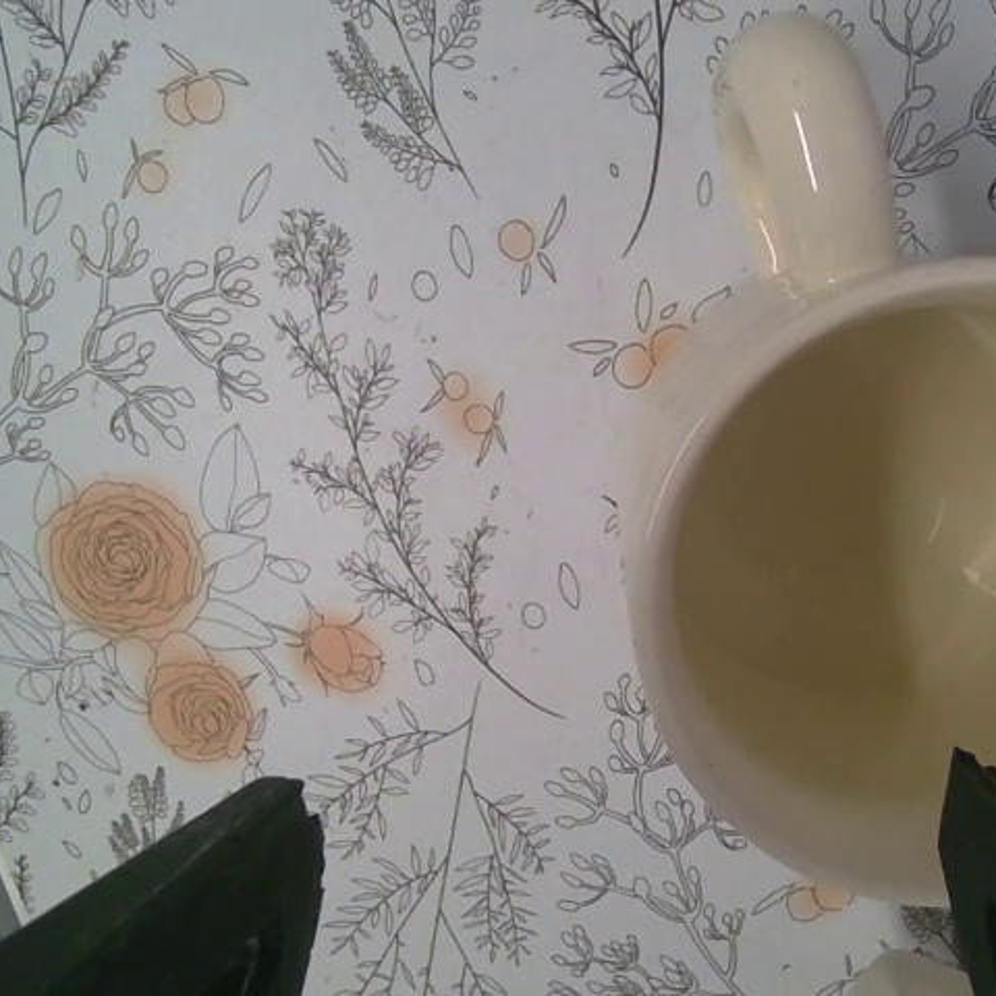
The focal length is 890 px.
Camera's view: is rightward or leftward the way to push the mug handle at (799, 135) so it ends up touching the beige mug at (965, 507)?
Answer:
Rightward.
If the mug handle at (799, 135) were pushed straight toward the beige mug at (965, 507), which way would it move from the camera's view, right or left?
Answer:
Right.
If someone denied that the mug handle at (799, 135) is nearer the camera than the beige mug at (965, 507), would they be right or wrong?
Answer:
Wrong.
